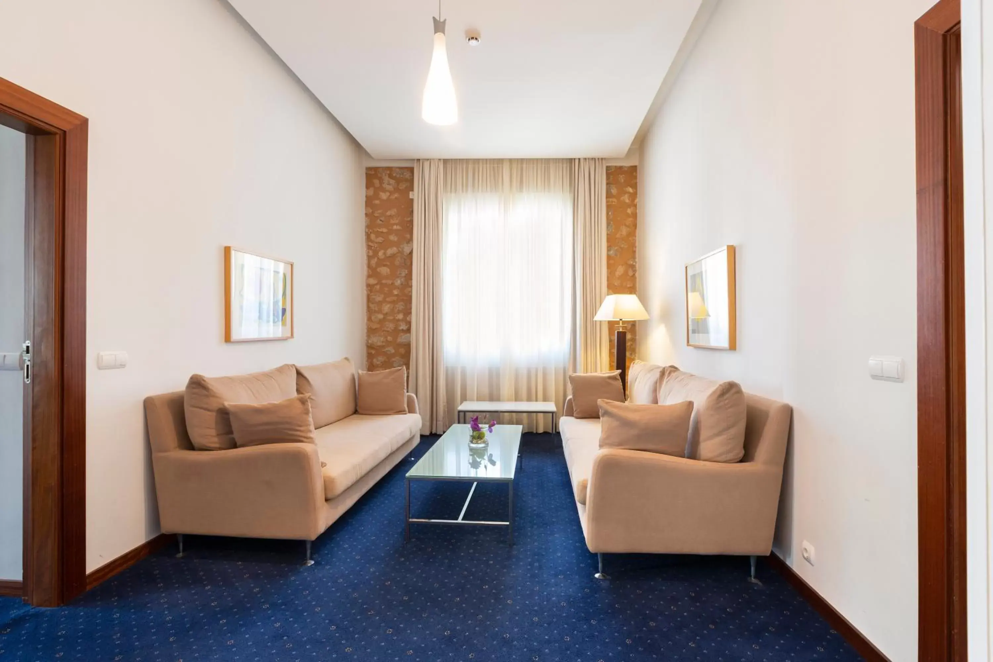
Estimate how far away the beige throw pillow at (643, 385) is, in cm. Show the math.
Opposite edges: (645, 362), (645, 404)
Real span ≈ 31.5 cm
Span in the image = 404 - 362 = 42 px
Focal length ≈ 510 px
Distance from the camera = focal length * real span / span in the image = 510 * 31.5 / 42 = 382.5 cm
